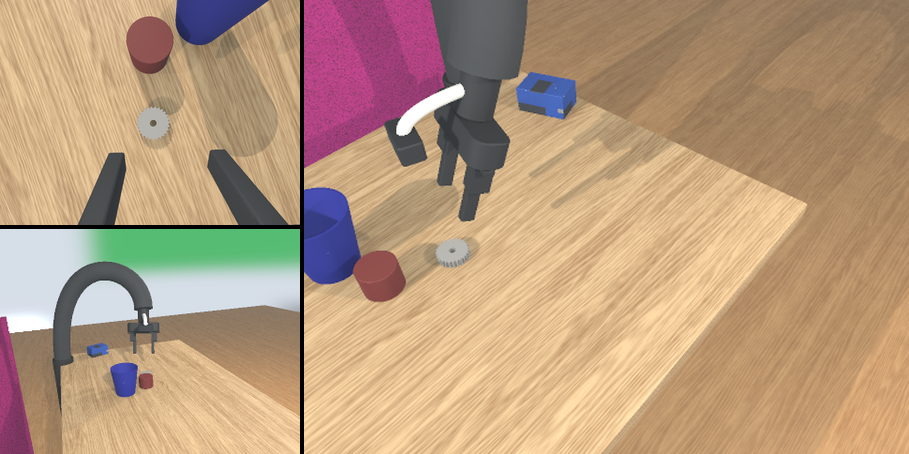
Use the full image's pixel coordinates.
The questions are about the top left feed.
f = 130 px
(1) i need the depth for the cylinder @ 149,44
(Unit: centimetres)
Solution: The cylinder @ 149,44 has a depth from the camera of 13.9 cm.
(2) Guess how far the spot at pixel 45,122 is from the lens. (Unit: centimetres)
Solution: The distance from the camera to the spot at pixel 45,122 is 17.5 cm.
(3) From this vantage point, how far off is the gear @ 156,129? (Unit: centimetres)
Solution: Relative to the camera, the gear @ 156,129 sits at a depth of 16.7 cm.
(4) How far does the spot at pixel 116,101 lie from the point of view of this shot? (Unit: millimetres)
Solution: Looking through the camera, the spot at pixel 116,101 is about 176 mm away.
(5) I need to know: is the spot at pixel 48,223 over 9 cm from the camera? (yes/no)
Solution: yes
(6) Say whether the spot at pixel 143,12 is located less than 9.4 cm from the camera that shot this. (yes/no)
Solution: no
